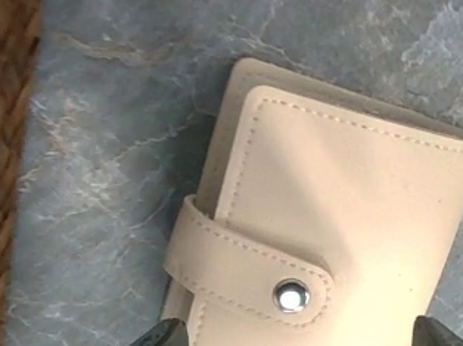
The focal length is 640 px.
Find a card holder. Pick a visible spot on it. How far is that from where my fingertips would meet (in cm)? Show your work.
Where the fingertips would meet: pixel (298, 332), depth ≈ 14.9 cm
Card holder: pixel (316, 227), depth ≈ 16.9 cm
Forward = object depth - fingertip depth = 16.9 - 14.9 = 2.0 cm
Right of the fingertips ≈ 0.5 cm
Down from the fingertips ≈ -2.5 cm
Distance = √(forward² + right² + down²) = √(2.0² + 0.5² + (-2.5)²) = 3.2 cm
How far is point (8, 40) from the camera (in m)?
0.14
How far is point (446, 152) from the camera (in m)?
0.17
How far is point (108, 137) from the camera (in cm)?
17.8
